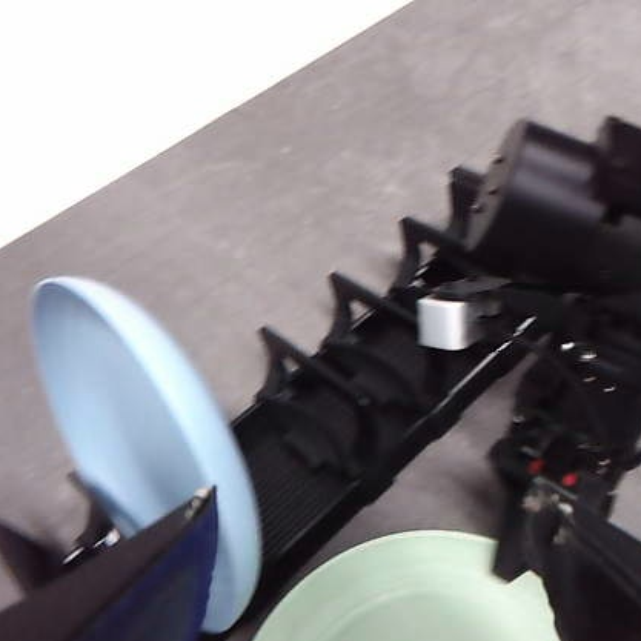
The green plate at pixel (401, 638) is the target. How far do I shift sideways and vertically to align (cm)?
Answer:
1 centimeter right and 20 centimeters down should do it.
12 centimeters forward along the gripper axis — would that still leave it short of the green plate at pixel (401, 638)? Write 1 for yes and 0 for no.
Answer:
1
